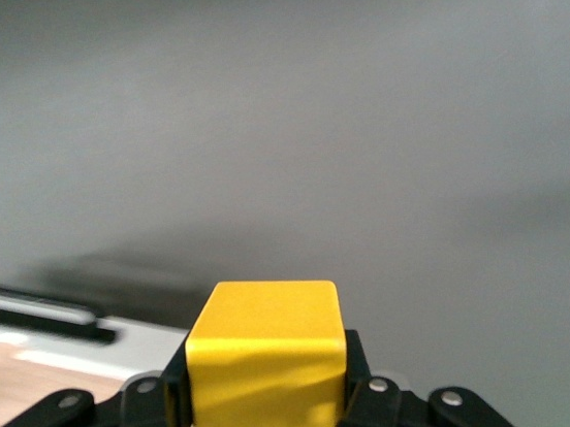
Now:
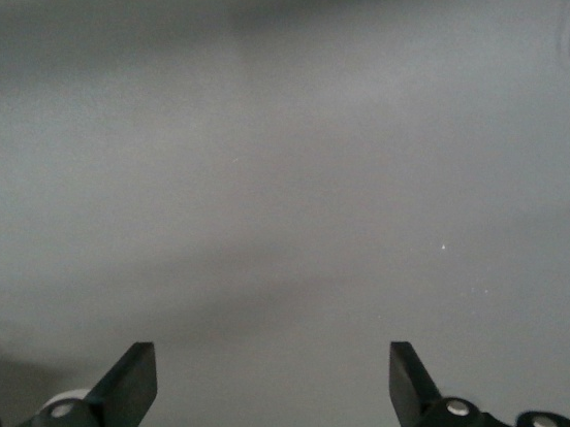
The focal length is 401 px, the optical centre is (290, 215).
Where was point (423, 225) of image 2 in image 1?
out of view
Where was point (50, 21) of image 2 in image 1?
out of view
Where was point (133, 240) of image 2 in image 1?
[372, 158]
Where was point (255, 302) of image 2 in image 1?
[507, 224]
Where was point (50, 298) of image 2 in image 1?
[272, 230]
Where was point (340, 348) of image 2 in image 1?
out of view
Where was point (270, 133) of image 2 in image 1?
[548, 17]
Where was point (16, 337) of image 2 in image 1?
[232, 274]
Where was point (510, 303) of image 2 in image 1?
out of view
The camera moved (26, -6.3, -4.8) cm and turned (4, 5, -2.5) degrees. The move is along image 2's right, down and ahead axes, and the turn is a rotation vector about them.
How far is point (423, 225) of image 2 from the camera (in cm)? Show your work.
Match in image 1: out of view, so can't triangulate
Depth by eye ≈ 51.0 cm
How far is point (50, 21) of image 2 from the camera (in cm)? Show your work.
Match in image 1: out of view, so can't triangulate
Depth by eye ≈ 46.4 cm
